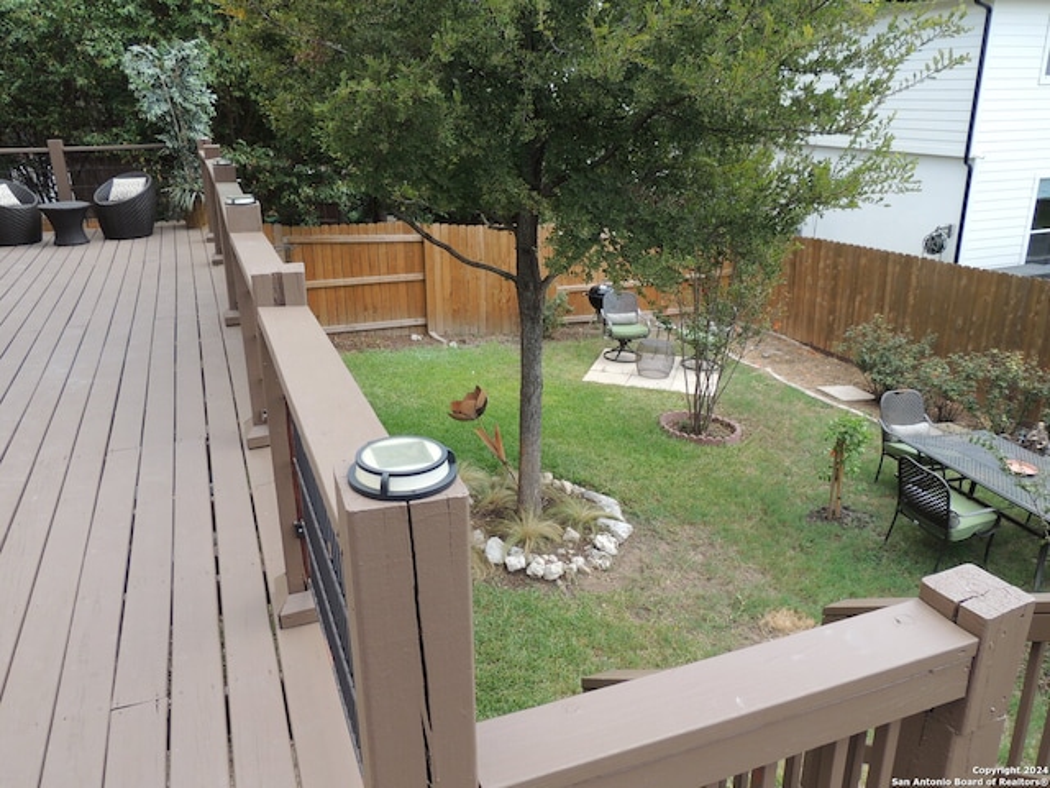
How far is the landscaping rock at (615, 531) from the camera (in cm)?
663.5
